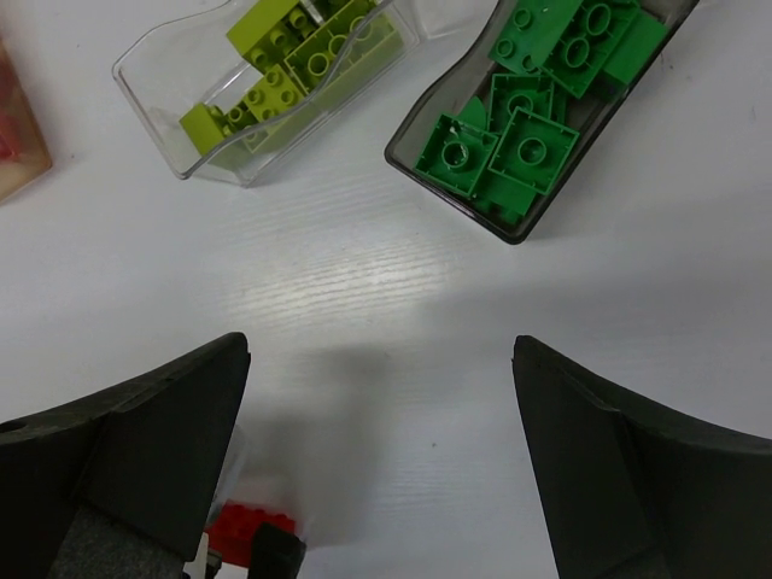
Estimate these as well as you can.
1. After turning the printed photo 180 degrees, which side of the red lego at [232, 531] is the green brick at [513, 91] on, left or right?
left
2. In a copy of this image mirrored left-to-right, is the red lego at [232, 531] to the left or right of the green brick at [513, 91]?
right
3. In which direction, right or left, would the green lego at [534, 147] travel across the frame if it were brought toward the middle?
left
